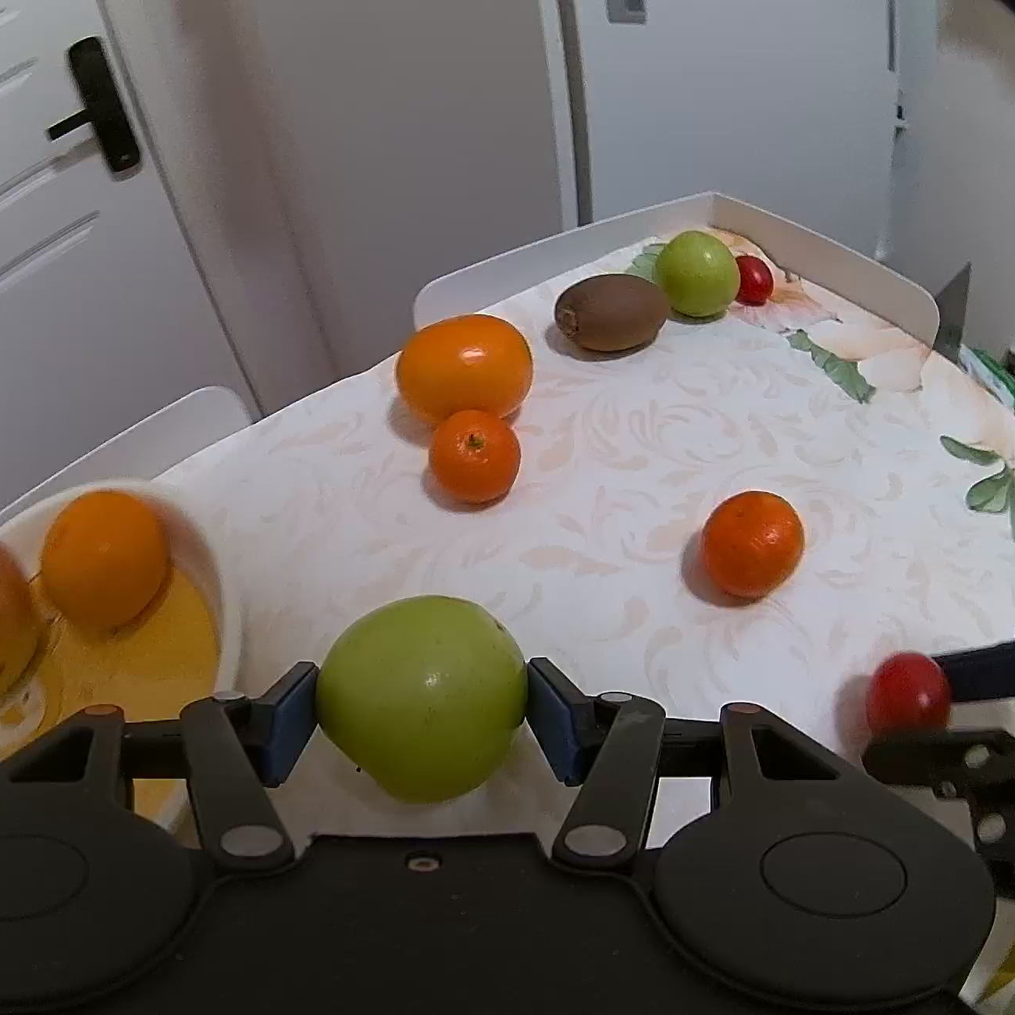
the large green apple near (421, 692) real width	0.05 m.
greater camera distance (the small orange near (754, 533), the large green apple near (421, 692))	The small orange.
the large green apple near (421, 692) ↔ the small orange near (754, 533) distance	0.12 m.
